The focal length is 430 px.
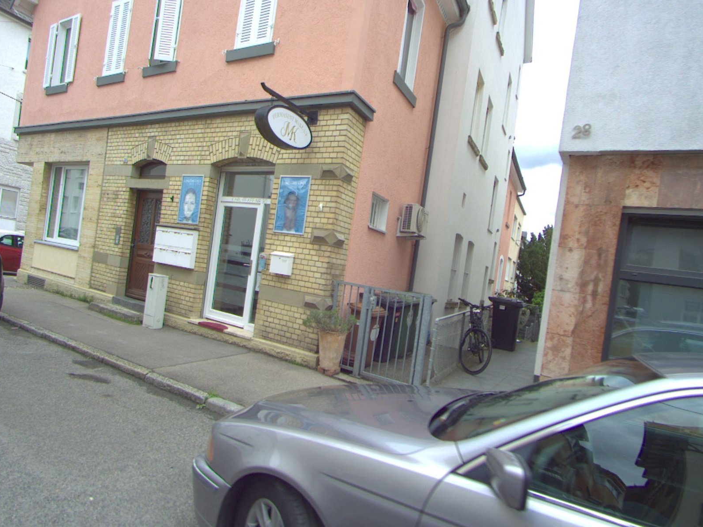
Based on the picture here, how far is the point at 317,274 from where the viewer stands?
636 cm

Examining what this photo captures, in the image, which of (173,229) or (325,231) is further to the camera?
(173,229)

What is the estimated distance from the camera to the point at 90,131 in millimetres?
10196

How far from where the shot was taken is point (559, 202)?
16.0ft

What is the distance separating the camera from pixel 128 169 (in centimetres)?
919

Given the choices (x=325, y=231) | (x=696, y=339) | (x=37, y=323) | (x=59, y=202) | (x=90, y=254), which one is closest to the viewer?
(x=696, y=339)

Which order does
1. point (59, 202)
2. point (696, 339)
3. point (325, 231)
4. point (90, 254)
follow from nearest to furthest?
point (696, 339) < point (325, 231) < point (90, 254) < point (59, 202)

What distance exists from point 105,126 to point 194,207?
372 cm

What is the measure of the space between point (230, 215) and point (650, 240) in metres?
7.83

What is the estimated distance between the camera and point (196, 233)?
7806mm

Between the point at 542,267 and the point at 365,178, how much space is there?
29357mm

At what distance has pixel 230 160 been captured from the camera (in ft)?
25.1

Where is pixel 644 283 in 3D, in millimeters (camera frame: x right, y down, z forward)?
(2955, 191, 4344)

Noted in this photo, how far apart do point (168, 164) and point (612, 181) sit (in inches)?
294

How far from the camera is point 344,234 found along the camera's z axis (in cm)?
656

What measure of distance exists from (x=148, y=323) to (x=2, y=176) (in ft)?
66.1

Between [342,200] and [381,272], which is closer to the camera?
[342,200]

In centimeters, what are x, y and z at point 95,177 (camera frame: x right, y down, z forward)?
(-577, -187, 988)

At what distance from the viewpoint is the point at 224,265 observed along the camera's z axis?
31.6 ft

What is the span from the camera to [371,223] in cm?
763

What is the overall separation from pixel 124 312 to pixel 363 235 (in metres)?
4.94

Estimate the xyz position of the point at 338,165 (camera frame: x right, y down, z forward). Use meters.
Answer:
(-0.18, -1.37, 6.34)
